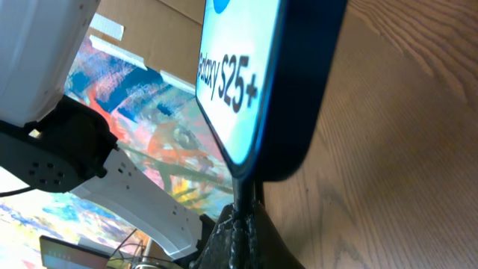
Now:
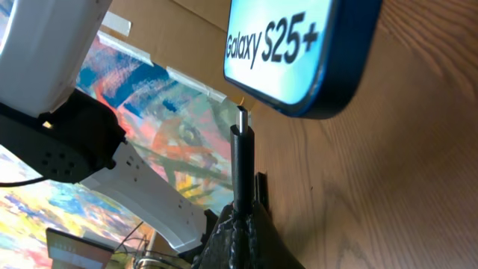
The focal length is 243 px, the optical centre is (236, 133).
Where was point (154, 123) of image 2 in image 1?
[149, 127]
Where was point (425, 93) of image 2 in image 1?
[417, 94]
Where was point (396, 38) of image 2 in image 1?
[387, 39]
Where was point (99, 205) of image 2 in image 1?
[94, 211]
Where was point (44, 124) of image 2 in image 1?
[31, 133]
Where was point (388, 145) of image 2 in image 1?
[381, 145]
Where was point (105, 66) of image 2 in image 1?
[98, 71]
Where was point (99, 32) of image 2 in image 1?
[91, 36]
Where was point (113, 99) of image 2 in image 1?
[106, 103]
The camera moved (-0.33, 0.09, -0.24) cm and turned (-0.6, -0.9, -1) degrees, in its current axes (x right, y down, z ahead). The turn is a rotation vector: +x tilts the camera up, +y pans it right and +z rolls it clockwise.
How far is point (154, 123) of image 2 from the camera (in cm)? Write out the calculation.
Match in image 1: (149, 127)
Lens distortion: small
With the camera's turn undone = (149, 127) rotated by (0.6, 0.9, 1) degrees = (153, 123)
Shift in x = 153 - 154 = -1 px, too small to triangulate
Estimated depth ≈ 103.1 cm
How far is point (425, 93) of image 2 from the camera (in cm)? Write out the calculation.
Match in image 1: (417, 94)
Lens distortion: small
With the camera's turn undone = (417, 94) rotated by (0.6, 0.9, 1) degrees = (424, 94)
Shift in x = 424 - 425 = -1 px, too small to triangulate
Estimated depth ≈ 32.2 cm
